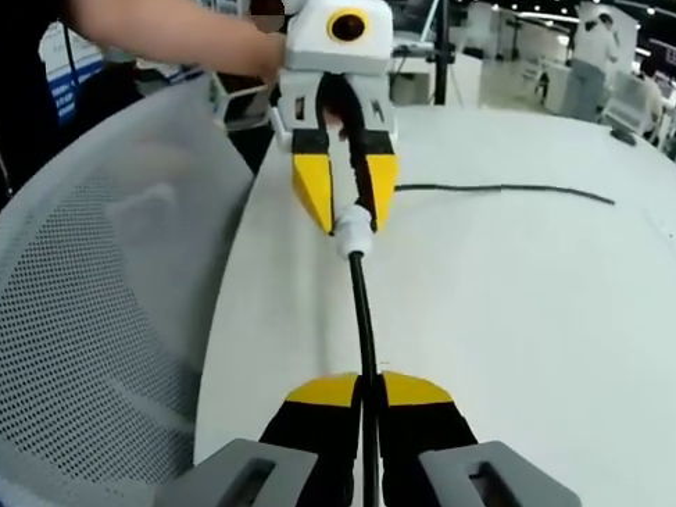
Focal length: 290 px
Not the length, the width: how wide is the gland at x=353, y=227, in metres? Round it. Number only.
0.02

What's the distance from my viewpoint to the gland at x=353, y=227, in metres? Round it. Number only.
0.16

